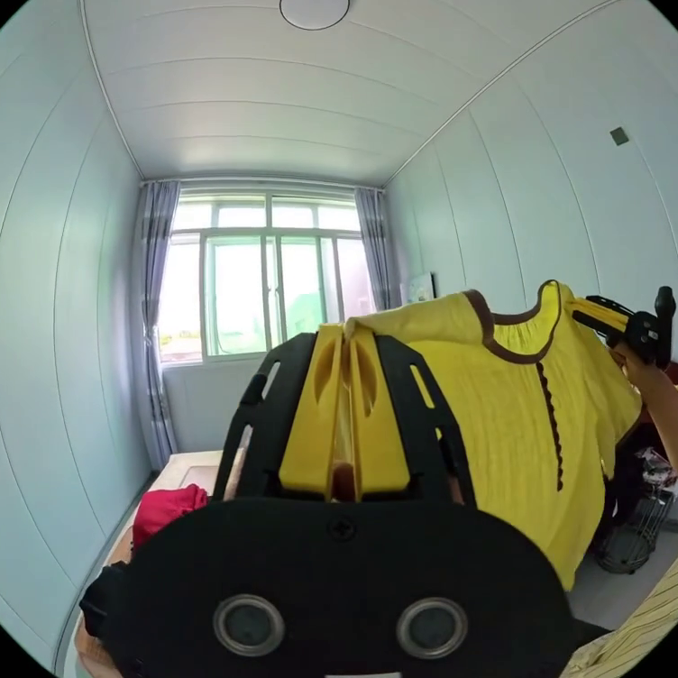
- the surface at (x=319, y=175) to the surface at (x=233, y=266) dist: 1.9 metres
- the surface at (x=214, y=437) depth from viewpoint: 2.9 metres
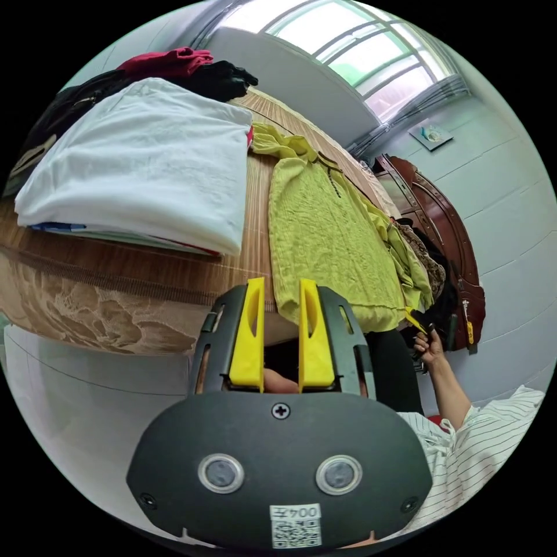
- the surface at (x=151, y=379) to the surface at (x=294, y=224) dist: 0.9 metres
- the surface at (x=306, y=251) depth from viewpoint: 0.3 metres
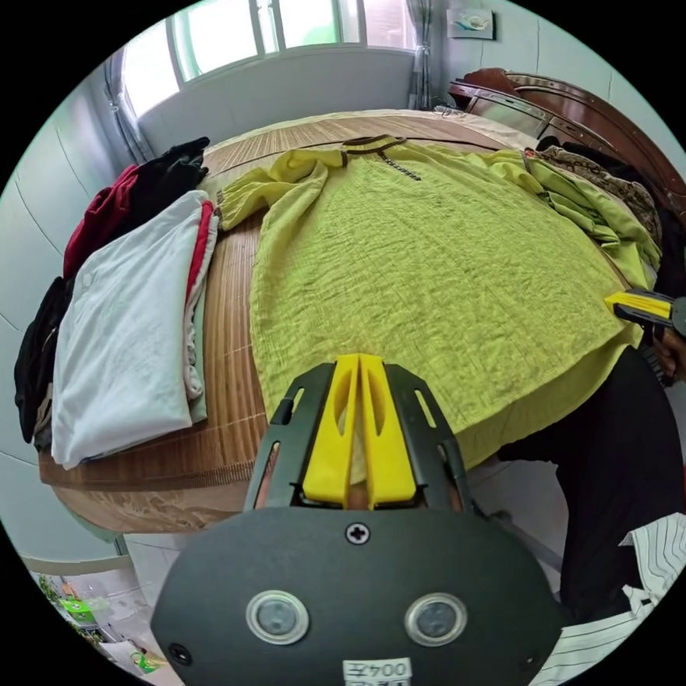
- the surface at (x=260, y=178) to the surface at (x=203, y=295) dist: 0.3 metres
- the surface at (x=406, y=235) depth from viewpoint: 0.3 metres
